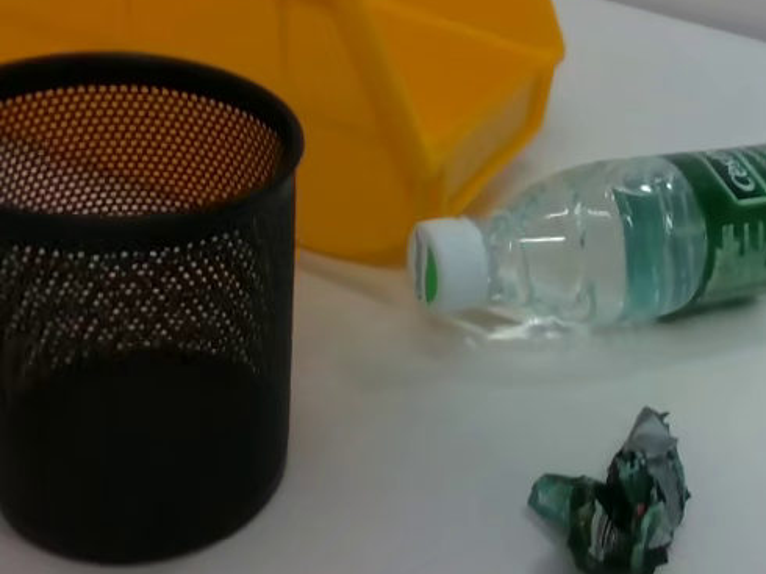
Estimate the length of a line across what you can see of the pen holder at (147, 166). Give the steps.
True size ≈ 12.7 cm
Opposite edges: (151, 57), (151, 559)
Size in pixels = 559 - 57 = 502 px
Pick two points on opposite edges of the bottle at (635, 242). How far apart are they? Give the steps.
True size ≈ 5.7 cm
Opposite edges: (628, 160), (643, 319)
Size in pixels = sqrt((643 - 628)^2 + (319 - 160)^2) = 160 px
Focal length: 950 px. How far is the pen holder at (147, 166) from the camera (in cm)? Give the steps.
Depth = focal length * true size / size in pixels = 950 * 12.7 / 502 = 24.0 cm
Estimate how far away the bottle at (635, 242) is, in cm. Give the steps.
Depth = focal length * true size / size in pixels = 950 * 5.7 / 160 = 33.8 cm
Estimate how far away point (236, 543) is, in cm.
25.5
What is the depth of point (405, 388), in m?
0.314
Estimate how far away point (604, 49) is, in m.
0.606
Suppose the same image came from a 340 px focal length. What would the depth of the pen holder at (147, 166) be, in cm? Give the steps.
Depth = focal length * true size / size in pixels = 340 * 12.7 / 502 = 8.6 cm
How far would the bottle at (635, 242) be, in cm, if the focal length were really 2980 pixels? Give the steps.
Depth = focal length * true size / size in pixels = 2980 * 5.7 / 160 = 106.2 cm
